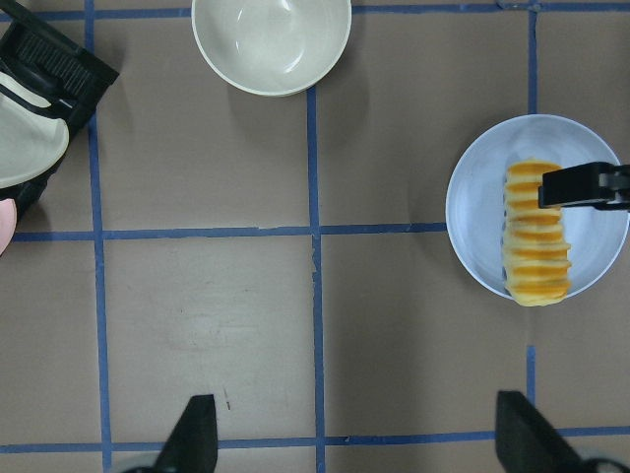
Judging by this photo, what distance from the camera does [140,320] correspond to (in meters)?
0.51

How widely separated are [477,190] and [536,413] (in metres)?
0.41

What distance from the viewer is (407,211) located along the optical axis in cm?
50.7

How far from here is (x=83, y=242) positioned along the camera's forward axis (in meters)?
0.50

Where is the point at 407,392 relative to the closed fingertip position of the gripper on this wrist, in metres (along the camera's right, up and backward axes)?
(0.089, -0.117, -0.356)

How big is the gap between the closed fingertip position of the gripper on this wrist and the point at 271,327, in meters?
0.36

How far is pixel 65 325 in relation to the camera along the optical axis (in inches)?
19.95

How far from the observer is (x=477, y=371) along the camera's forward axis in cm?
51.7

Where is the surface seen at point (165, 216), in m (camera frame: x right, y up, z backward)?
(-0.167, 0.024, -0.502)

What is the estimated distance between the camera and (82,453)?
20.24 inches

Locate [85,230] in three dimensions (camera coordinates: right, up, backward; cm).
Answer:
(-25.6, 0.9, -50.2)

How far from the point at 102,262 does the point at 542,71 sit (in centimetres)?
52.9

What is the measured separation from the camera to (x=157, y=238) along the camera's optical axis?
1.652 feet

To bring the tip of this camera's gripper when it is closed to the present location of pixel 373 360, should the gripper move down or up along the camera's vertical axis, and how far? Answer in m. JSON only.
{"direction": "down", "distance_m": 0.080}

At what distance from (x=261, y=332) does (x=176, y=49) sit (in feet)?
1.06

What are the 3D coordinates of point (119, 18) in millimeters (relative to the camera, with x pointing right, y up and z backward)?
(-213, 237, -491)

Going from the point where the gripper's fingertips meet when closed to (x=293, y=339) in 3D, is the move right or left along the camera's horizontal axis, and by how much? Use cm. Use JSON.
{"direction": "left", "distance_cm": 3.9}

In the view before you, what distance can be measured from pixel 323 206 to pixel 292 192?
3.7cm

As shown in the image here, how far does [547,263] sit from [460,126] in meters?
0.17

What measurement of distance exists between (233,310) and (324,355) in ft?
0.37

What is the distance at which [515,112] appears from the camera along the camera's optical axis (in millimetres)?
505

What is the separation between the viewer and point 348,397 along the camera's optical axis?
0.52m
